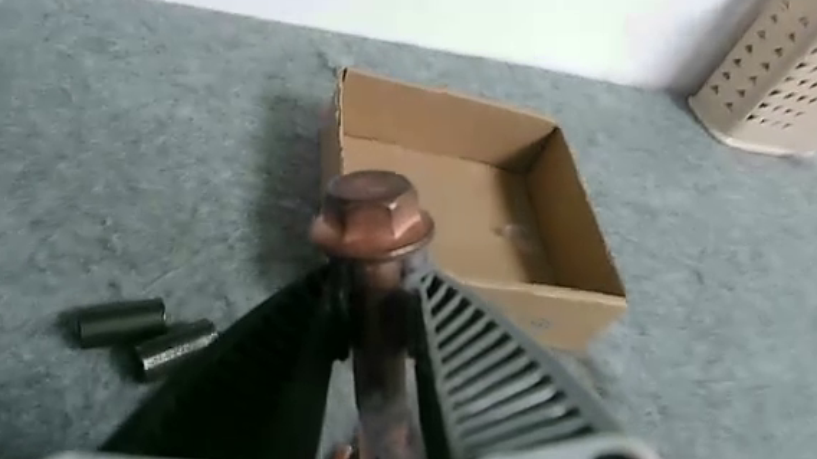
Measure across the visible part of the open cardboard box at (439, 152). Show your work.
Real size: about 20.3 cm
Opposite edges: (337, 78), (623, 288)
Size in the image = sqrt((623 - 337)^2 + (288 - 78)^2) = 355 px
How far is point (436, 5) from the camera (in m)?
0.52
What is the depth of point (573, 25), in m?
0.56
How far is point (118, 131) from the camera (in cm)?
36.5
